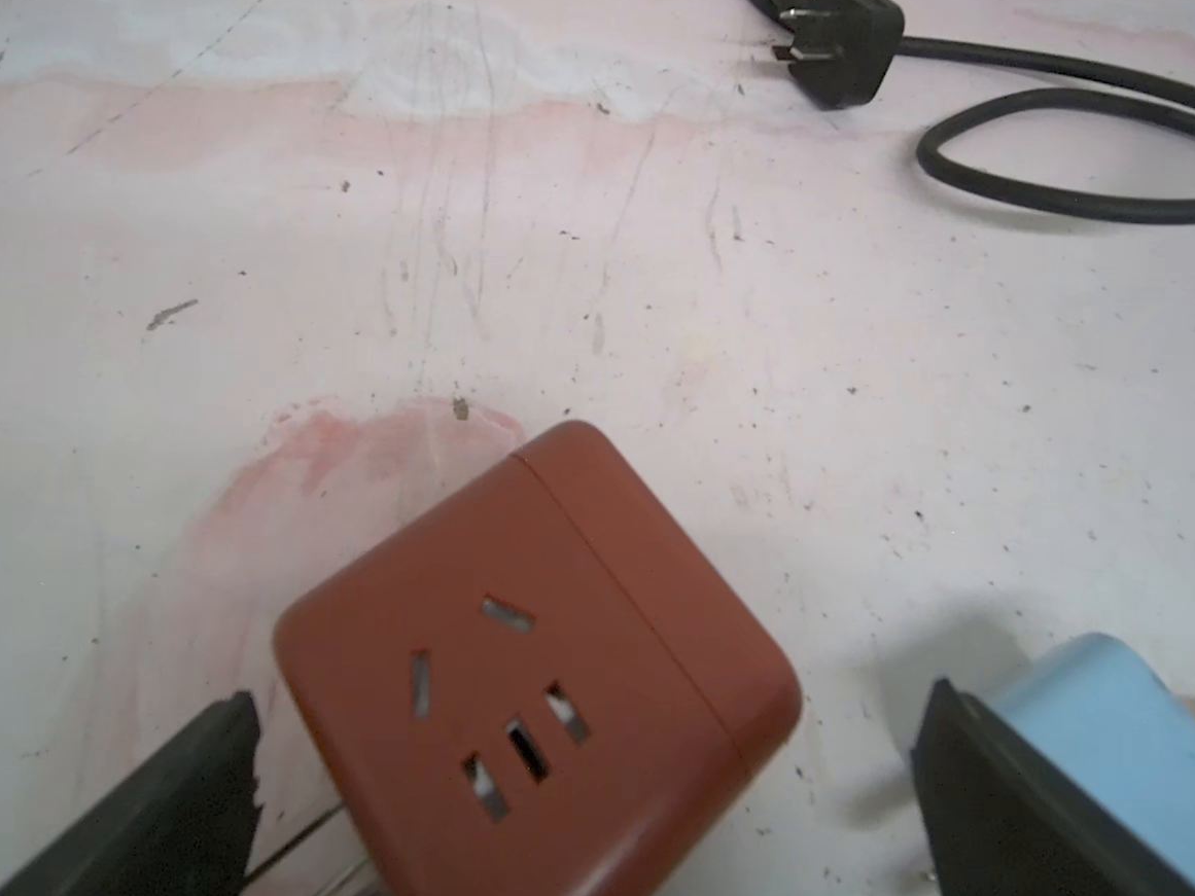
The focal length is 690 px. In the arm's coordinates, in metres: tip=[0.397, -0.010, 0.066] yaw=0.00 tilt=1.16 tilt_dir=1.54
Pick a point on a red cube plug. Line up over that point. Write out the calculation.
Red cube plug: pixel (538, 707)
Where the gripper would land: (592, 738)
Offset right in the image: about -0.007 m
Offset up in the image: about 0.001 m
Image right, in the arm's axes = (cos(yaw), sin(yaw)) = (cos(0.00), sin(0.00)) = (1.000, 0.000)
Image up, in the arm's axes = (-sin(yaw), cos(yaw)) = (0.000, 1.000)
Move = offset right * image right + offset up * image up = -0.007 * (1.000, 0.000) + 0.001 * (0.000, 1.000) = (-0.007, 0.001) m
New position = tip + move = (0.397, -0.010) + (-0.007, 0.001) = (0.390, -0.009) m
Length of the move = sqrt((-0.007)^2 + 0.001^2) = 0.007 m
Lined up to begin with (within 0.02 m)? 0.007 < 0.02, so yes
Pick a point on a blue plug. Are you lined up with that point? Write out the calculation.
Blue plug: pixel (1134, 772)
Where the gripper would land: (592, 738)
Offset right in the image: about 0.098 m
Offset up in the image: about 0.001 m
Image right, in the arm's axes = (cos(yaw), sin(yaw)) = (cos(0.00), sin(0.00)) = (1.000, 0.000)
Image up, in the arm's axes = (-sin(yaw), cos(yaw)) = (0.000, 1.000)
Move = offset right * image right + offset up * image up = 0.098 * (1.000, 0.000) + 0.001 * (0.000, 1.000) = (0.098, 0.001) m
New position = tip + move = (0.397, -0.010) + (0.098, 0.001) = (0.495, -0.009) m
Length of the move = sqrt(0.098^2 + 0.001^2) = 0.098 m
Lined up (within 0.02 m)? 0.098 >= 0.02, so no
